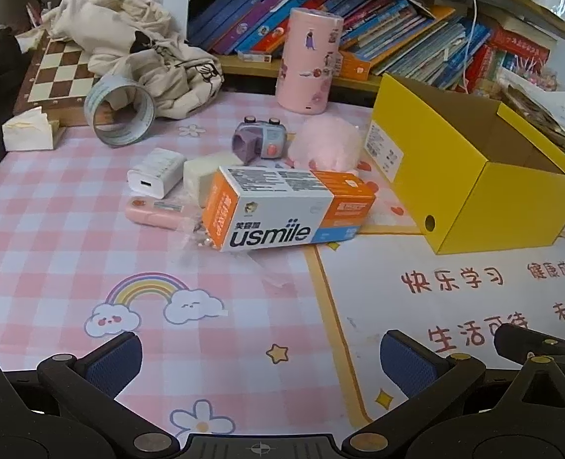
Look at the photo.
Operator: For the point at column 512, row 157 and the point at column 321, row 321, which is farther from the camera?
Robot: The point at column 512, row 157.
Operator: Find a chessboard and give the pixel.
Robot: column 57, row 75
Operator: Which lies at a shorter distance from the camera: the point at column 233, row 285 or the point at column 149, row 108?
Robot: The point at column 233, row 285.
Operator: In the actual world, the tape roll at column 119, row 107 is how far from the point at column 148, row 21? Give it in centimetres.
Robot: 15.9 centimetres.
